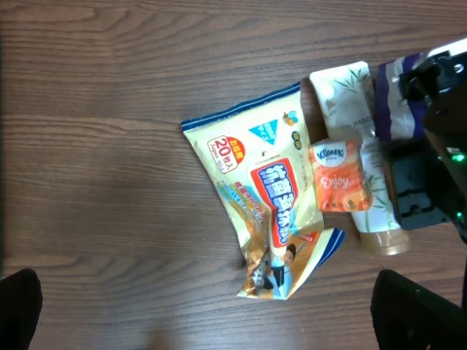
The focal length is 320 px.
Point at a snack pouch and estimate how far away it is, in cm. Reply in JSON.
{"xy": [250, 139], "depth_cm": 32.9}
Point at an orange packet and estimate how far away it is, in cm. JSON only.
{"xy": [342, 195], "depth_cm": 32.0}
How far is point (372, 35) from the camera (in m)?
0.362
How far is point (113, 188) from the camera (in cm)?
36.3
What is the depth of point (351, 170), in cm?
30.6
